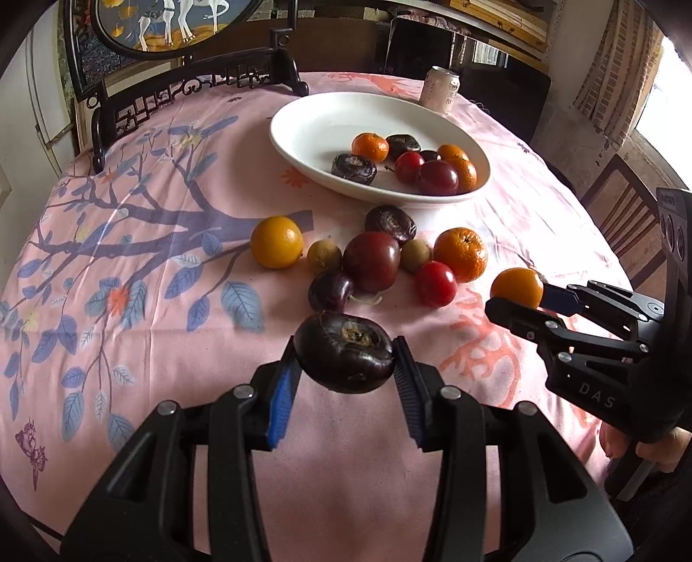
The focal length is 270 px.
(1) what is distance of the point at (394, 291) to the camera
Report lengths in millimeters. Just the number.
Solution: 188
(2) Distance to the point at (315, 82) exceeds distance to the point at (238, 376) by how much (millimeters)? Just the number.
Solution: 311
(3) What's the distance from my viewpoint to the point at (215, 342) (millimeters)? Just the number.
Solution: 151
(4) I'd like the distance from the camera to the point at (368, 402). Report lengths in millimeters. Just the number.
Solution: 142
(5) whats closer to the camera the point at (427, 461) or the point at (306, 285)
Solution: point at (427, 461)
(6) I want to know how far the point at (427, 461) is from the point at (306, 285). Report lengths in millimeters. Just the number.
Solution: 140
